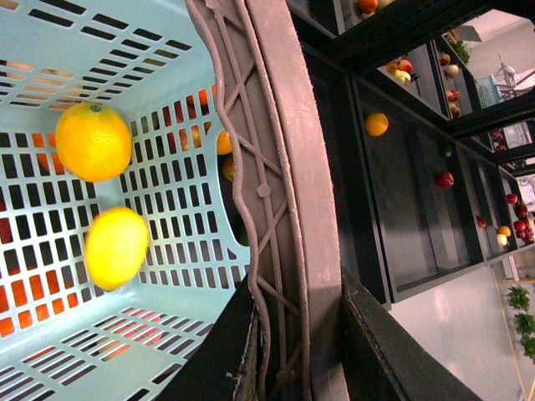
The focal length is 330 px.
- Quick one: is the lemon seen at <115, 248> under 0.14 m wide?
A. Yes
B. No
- A
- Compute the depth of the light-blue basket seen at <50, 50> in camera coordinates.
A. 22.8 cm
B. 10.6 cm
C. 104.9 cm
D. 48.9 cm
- A
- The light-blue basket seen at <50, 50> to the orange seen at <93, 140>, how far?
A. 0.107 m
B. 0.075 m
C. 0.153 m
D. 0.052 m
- B
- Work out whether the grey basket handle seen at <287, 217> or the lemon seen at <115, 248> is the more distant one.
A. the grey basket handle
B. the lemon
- B
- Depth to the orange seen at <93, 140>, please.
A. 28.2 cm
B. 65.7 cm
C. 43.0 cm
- A
